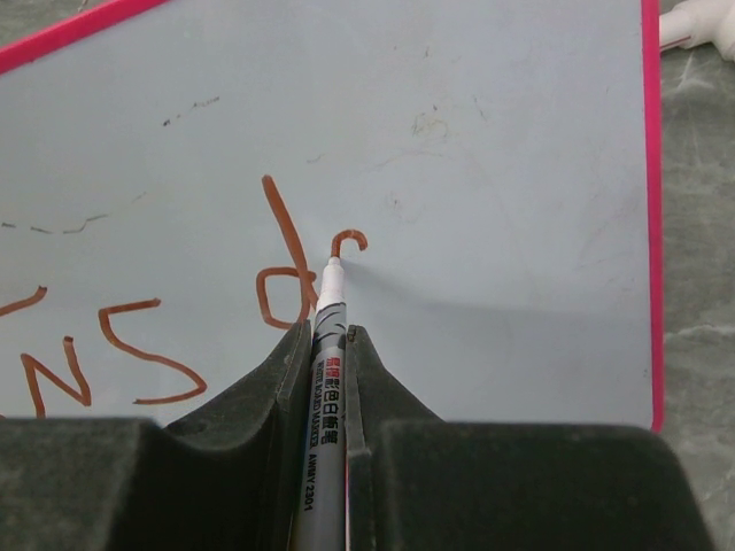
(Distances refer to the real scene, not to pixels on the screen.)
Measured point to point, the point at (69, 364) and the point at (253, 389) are 13.5 centimetres apart.
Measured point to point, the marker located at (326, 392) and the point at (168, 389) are 12.3 centimetres apart.
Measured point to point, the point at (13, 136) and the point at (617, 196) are 21.2 centimetres apart.
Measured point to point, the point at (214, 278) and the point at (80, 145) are 6.1 centimetres apart.
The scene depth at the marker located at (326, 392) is 10.9 centimetres.
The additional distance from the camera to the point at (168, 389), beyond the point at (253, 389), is 11.0 centimetres.
